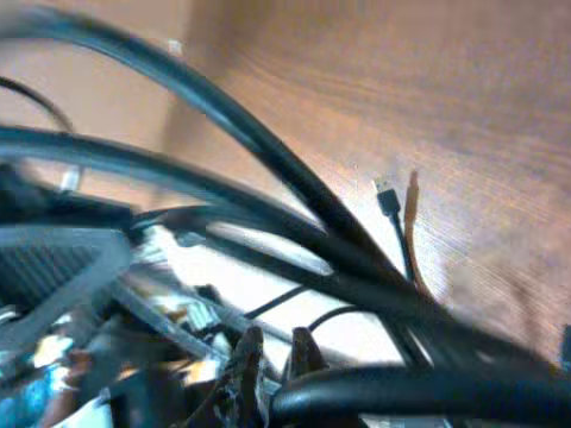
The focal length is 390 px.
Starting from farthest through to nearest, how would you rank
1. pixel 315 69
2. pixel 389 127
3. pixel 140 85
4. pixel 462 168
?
pixel 140 85
pixel 315 69
pixel 389 127
pixel 462 168

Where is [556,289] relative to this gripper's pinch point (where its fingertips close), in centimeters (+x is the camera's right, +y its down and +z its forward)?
(15.9, 0.9, 13.0)

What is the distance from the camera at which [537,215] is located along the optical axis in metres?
0.23

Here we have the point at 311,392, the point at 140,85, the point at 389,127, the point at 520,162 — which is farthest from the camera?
the point at 140,85

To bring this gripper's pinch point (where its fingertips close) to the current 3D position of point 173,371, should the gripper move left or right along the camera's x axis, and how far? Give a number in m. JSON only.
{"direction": "left", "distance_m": 0.120}

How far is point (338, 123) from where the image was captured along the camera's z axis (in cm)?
38.5

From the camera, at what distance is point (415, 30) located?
1.030 ft

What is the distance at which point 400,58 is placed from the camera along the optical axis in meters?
0.33

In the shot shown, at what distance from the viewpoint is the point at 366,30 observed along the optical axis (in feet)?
1.18

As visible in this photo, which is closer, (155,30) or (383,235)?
(383,235)

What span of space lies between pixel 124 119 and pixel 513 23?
726 mm

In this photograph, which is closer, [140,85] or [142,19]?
[142,19]

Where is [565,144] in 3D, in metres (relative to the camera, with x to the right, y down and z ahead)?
(0.163, -0.040, 0.225)

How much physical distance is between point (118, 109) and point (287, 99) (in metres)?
0.47

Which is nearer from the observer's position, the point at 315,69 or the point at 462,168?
the point at 462,168

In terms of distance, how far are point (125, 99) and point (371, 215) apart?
63.4cm

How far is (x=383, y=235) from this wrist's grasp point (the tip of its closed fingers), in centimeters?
25.2

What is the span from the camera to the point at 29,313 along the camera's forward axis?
152mm

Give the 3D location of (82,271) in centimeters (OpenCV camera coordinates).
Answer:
(-7.7, 2.2, 14.4)

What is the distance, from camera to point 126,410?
36.8cm

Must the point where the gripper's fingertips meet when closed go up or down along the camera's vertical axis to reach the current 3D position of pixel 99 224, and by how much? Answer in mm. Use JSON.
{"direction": "up", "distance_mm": 31}

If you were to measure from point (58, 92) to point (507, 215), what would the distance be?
762mm

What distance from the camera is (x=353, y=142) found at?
0.36 metres

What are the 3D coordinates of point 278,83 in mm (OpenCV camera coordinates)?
(-8, -161, 476)

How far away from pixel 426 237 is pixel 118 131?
70.0cm

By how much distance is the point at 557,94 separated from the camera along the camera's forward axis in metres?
0.23

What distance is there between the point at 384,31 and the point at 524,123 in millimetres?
156
